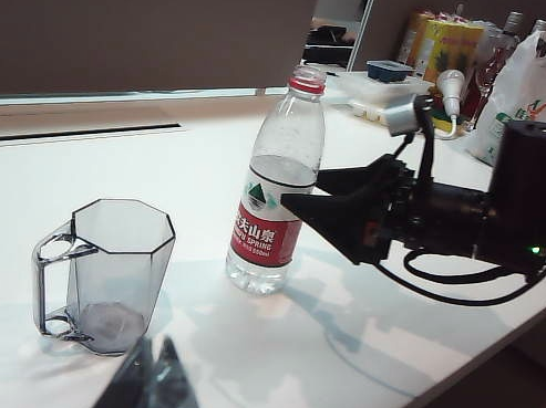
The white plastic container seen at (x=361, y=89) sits 115.8 cm from the camera.
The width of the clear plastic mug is 10.3 cm.
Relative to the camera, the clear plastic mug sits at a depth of 41.3 cm.
